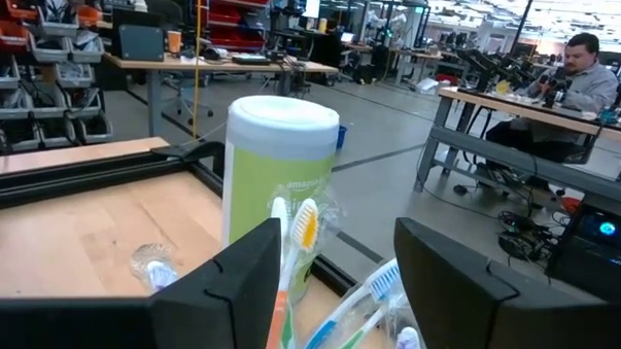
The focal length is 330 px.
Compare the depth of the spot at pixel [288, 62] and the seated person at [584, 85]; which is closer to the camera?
the seated person at [584, 85]
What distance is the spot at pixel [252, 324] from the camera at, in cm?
roughly 7.2 cm
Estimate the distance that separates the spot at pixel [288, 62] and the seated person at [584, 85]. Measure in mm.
roughly 2121 mm
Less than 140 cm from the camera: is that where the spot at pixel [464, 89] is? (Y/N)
N
